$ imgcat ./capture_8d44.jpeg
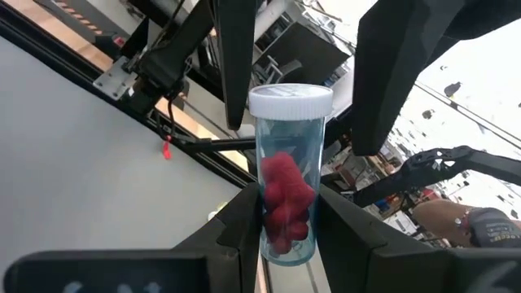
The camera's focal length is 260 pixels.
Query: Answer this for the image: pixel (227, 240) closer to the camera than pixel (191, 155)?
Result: yes
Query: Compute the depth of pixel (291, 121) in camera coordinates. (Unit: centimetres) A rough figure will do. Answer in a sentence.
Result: In camera coordinates, pixel (291, 121) has a depth of 8 centimeters.
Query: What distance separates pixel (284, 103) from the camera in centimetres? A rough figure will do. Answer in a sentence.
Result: The distance between the lens and pixel (284, 103) is 7 centimeters.
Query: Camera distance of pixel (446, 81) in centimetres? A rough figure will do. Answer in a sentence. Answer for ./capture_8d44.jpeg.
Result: The depth at pixel (446, 81) is 378 centimeters.
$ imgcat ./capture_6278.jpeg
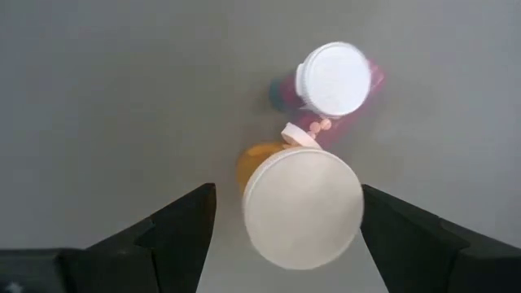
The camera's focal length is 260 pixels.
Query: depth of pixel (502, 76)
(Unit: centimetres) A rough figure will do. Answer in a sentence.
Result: The estimated depth of pixel (502, 76) from the camera is 18 centimeters.
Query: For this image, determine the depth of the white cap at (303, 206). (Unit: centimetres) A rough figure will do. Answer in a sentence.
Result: From where the picture was taken, the white cap at (303, 206) is about 9 centimeters away.
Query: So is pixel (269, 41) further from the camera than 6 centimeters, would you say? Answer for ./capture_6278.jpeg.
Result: yes
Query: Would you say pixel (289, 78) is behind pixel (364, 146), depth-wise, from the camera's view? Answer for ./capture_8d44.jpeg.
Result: yes
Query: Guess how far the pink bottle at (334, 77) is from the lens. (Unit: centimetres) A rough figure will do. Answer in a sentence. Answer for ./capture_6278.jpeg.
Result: The distance from the camera to the pink bottle at (334, 77) is 9 centimeters.
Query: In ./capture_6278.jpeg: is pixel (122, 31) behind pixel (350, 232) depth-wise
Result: yes
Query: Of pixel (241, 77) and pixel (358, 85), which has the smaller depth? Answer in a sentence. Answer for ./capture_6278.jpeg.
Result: Of pixel (241, 77) and pixel (358, 85), the lower depth value goes to pixel (358, 85).
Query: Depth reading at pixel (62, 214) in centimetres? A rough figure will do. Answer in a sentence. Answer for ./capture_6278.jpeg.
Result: The depth at pixel (62, 214) is 14 centimeters.
